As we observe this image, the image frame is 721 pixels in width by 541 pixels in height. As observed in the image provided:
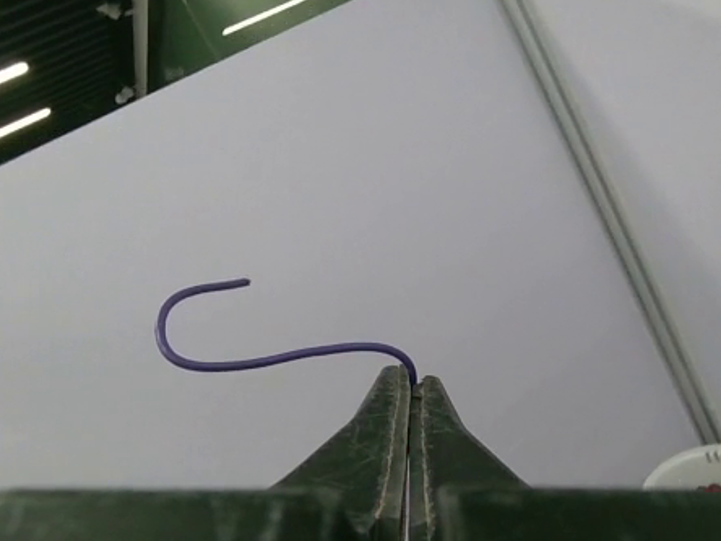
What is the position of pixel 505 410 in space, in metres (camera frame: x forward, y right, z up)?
(0.883, 0.207, -0.199)

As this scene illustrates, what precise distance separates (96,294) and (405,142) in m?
0.418

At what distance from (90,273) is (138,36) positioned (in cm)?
289.5

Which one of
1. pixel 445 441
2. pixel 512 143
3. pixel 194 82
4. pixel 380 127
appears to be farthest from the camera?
pixel 512 143

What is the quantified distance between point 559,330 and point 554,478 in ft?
0.725

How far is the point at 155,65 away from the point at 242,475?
3.211 meters

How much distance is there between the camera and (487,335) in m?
0.876

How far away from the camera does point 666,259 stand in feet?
2.926

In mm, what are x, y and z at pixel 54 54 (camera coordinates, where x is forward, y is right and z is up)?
(3163, -1421, 1004)

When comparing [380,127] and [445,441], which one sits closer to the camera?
[445,441]

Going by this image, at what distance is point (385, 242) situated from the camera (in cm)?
83.4

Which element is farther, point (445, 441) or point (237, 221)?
point (237, 221)

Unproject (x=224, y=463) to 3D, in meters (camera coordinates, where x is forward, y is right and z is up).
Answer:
(0.770, -0.162, -0.233)

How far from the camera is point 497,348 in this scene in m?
0.880

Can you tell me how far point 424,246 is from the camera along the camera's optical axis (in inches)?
33.45

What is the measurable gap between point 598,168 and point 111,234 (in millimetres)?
658

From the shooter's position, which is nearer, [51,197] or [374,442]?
[374,442]

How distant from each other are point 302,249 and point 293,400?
0.617 ft

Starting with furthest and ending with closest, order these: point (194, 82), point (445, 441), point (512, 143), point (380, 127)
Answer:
point (512, 143) > point (380, 127) > point (194, 82) > point (445, 441)

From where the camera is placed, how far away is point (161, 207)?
75.9 cm

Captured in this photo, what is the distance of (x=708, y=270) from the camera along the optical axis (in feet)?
2.728

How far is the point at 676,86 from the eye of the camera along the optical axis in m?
0.739

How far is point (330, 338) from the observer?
0.810 m
